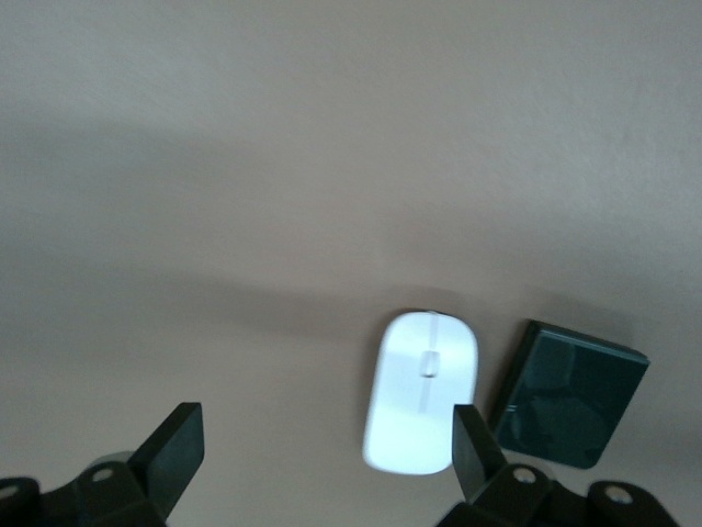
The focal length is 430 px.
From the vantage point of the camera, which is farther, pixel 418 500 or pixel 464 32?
pixel 418 500

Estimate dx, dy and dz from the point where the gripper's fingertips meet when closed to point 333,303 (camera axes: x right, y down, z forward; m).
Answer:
(-0.002, -0.041, 0.088)

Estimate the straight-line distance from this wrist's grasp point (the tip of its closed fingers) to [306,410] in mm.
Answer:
111

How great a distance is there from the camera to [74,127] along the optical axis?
227 millimetres

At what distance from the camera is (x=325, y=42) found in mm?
217

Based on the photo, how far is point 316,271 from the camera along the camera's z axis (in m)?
0.247

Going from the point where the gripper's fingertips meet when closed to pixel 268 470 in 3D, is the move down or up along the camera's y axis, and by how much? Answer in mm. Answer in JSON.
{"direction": "down", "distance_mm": 72}

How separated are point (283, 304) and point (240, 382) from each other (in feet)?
0.193

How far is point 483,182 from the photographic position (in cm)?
23.6

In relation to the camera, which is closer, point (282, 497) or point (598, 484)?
point (598, 484)

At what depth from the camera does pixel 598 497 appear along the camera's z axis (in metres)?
0.097

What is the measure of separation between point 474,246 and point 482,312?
0.135 feet

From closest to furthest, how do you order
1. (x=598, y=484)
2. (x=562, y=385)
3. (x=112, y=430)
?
(x=598, y=484) → (x=562, y=385) → (x=112, y=430)

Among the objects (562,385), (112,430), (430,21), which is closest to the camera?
(430,21)

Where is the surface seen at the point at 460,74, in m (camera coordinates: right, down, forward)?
(0.055, -0.102, 0.222)

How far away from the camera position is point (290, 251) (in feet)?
0.802

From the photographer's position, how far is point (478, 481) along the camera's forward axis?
4.69 inches

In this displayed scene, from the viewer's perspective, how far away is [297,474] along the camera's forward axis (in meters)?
0.281

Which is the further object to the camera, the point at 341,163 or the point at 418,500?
the point at 418,500

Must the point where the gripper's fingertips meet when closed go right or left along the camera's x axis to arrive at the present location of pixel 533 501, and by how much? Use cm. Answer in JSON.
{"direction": "right", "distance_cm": 5.1}

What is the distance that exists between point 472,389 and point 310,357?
0.099m

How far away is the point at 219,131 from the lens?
0.748ft

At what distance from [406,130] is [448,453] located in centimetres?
19.8

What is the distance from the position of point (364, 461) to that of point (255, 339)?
0.361ft

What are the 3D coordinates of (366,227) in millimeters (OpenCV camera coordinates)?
(7, -23, 241)

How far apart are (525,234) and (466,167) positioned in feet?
0.173

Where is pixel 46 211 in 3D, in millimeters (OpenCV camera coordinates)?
(-174, -32, 238)
